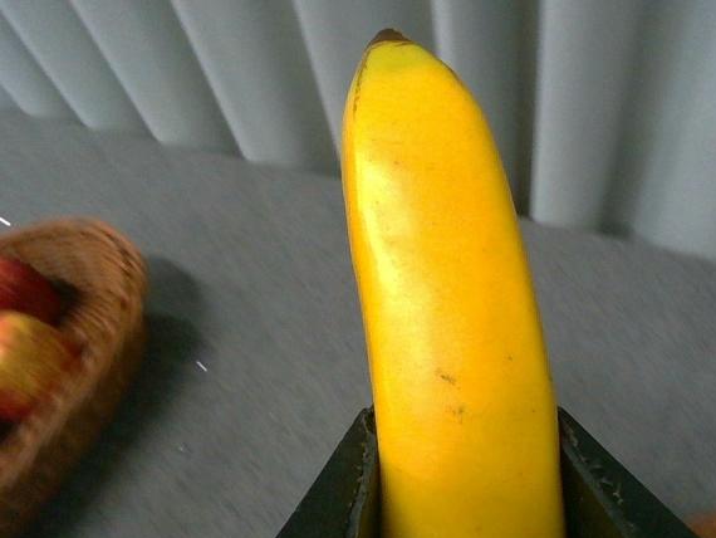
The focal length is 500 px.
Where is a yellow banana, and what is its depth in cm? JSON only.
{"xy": [446, 352], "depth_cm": 7.9}
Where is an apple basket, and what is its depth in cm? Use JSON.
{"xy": [62, 365], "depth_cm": 35.9}
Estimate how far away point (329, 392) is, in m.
0.36
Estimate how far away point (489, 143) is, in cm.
9.6
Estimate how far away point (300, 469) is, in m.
0.33
